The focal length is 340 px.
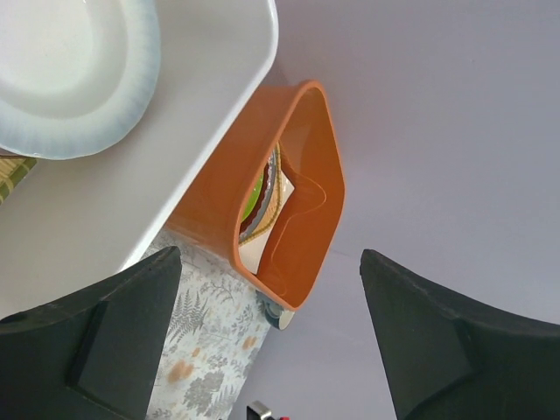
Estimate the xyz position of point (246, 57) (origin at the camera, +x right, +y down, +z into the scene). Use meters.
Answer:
(-0.026, -0.152, 0.334)

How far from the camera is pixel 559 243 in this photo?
60.9 centimetres

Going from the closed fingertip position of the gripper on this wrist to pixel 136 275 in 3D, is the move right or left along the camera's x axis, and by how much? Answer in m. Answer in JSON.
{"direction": "left", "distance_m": 0.042}

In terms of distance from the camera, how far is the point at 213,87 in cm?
32.0

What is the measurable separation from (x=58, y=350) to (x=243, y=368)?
94.5 cm

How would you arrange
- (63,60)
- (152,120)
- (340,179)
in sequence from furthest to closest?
(340,179) → (152,120) → (63,60)

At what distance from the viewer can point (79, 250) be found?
253 millimetres

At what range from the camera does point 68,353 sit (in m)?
0.07

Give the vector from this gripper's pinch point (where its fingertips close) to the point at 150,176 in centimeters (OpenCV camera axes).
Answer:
(-9.8, -4.8, 13.1)

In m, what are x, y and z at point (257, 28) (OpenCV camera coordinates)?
(-0.015, -0.179, 0.330)

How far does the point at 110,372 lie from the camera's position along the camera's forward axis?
0.09 metres

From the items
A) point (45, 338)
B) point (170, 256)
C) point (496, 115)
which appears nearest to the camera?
point (45, 338)

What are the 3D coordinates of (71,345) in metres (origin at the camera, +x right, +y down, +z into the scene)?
(-0.042, 0.028, 0.071)

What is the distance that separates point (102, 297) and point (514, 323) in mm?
96

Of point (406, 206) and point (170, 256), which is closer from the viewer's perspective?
point (170, 256)

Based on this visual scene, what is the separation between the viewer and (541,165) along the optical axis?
0.48 m

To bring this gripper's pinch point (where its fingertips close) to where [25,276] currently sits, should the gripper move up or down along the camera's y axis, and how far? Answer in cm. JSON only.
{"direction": "down", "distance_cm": 2.8}

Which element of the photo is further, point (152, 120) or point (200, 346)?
point (200, 346)

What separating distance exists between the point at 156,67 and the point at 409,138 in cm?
41.4

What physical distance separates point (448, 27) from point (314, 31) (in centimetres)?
16.8

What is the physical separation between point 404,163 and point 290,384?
0.70m

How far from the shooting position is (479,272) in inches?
32.50

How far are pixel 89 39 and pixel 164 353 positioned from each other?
0.51 meters

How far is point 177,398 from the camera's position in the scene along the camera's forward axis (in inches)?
26.41

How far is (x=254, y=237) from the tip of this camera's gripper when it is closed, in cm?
46.0

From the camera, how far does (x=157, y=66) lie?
0.30 m

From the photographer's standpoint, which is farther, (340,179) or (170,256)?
(340,179)
